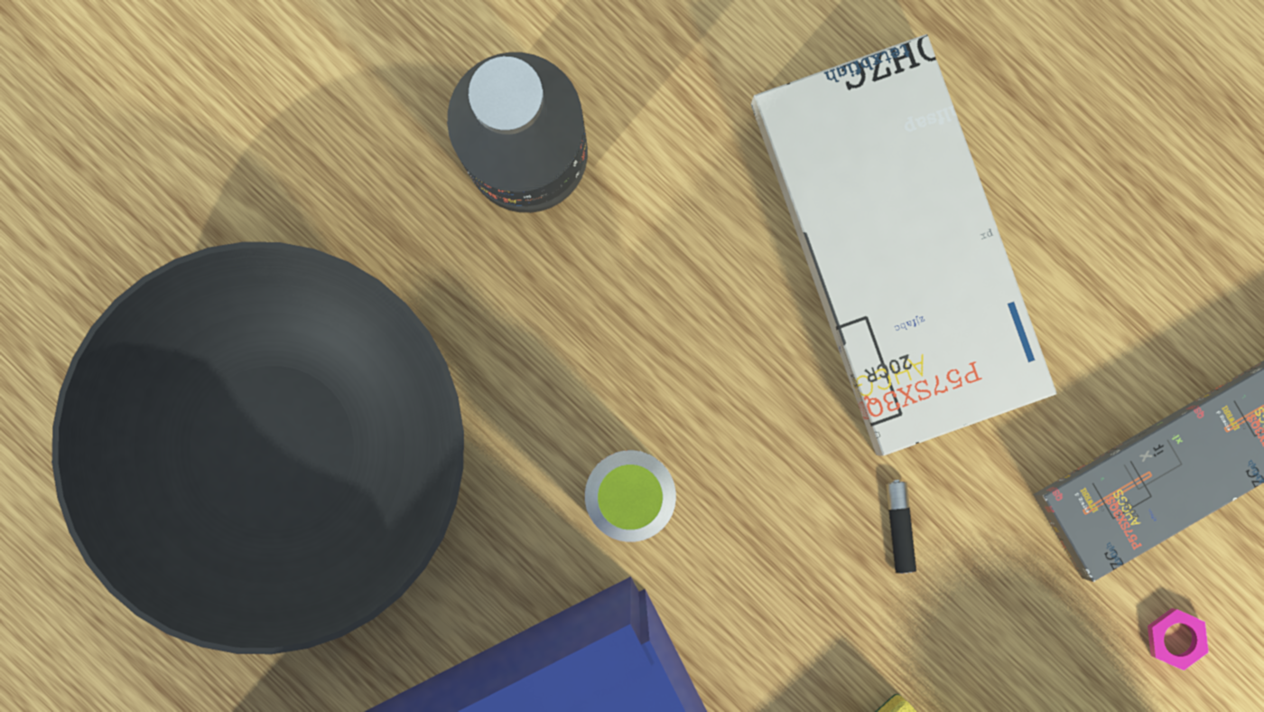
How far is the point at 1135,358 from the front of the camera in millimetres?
1379

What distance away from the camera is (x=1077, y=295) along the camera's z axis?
4.526 feet

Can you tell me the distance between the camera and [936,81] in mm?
1344

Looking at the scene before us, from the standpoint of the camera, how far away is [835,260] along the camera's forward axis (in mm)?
1342

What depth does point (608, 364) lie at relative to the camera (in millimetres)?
1379

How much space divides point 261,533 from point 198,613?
0.055 m

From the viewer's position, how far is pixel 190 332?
53.67 inches

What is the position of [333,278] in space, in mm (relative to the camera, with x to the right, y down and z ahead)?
(-142, -37, 1340)

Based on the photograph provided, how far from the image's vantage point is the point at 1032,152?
1382mm

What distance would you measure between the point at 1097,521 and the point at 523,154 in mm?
339

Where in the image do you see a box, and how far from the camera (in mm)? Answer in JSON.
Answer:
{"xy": [902, 246], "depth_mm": 1342}

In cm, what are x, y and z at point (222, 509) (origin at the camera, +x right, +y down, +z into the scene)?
(-19.9, 7.4, 137.2)

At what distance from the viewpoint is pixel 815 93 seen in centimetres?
134.4

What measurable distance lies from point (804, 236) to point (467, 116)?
20.5 centimetres

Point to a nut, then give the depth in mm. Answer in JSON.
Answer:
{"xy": [1194, 648], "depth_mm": 1361}

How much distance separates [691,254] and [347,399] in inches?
7.17
